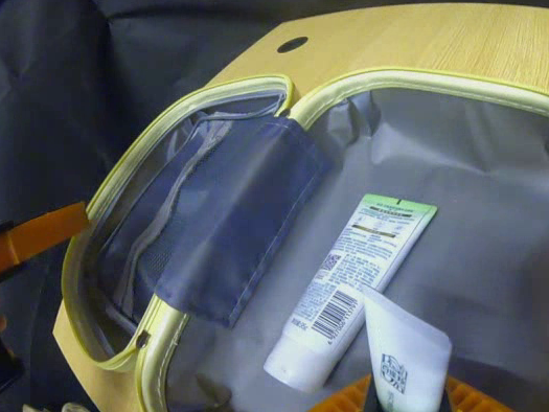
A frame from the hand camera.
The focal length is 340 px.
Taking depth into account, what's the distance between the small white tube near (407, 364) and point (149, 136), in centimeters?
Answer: About 35.8 centimeters, straight-line.
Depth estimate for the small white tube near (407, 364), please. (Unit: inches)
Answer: Maybe 3.4 inches.
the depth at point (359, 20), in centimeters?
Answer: I'd say 46.5 centimeters.
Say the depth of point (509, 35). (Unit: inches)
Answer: Estimated at 10.8 inches.
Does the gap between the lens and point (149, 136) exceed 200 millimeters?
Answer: Yes
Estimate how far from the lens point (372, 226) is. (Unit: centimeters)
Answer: 19.7 centimeters or so.
